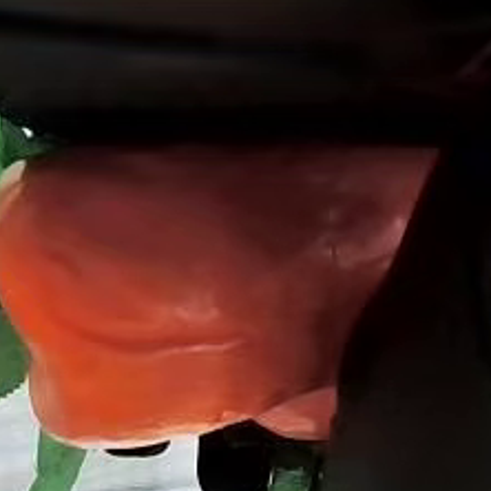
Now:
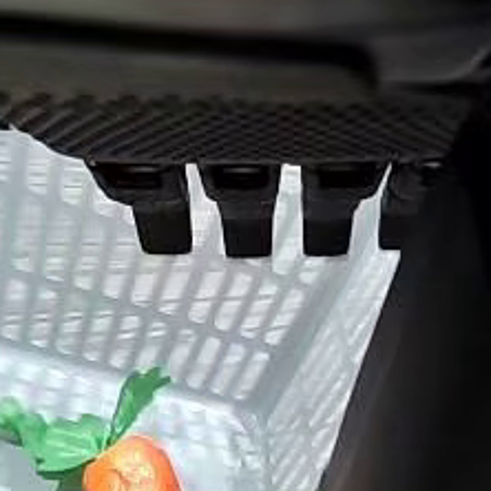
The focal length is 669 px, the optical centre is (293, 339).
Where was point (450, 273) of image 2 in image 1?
on the gripper
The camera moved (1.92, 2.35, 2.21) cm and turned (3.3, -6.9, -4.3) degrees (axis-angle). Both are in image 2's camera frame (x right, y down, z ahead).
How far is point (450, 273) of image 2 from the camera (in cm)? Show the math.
Same point in image 1: it moves with the camera, so can't triangulate
Estimated depth: about 6.0 cm
